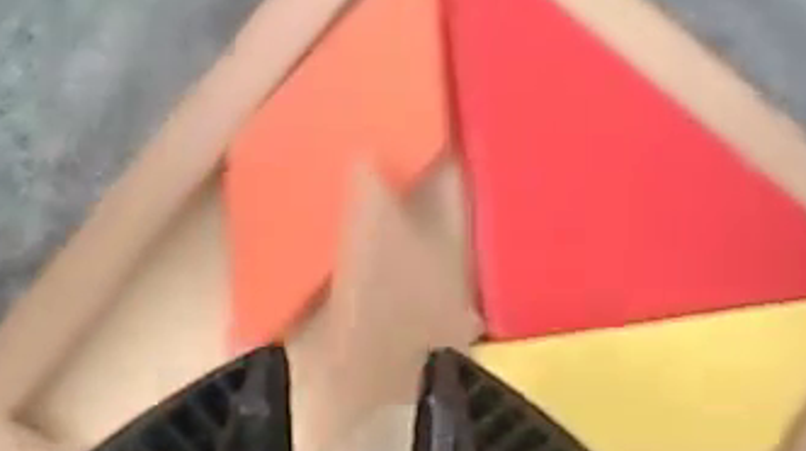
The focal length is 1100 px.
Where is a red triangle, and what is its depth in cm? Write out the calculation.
Location: (620, 217)
Edges: (486, 322), (670, 100)
Size in the image = √((670 − 486)² + (322 − 100)²) = 288 px
True size ≈ 4.8 cm
Depth = focal length × true size ÷ size in the image = 1100 × 4.8 ÷ 288 = 18.3 cm
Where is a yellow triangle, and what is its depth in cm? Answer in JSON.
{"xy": [683, 403], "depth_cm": 17.7}
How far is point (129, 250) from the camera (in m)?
0.173
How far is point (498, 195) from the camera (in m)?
0.176
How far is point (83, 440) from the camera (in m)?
0.173
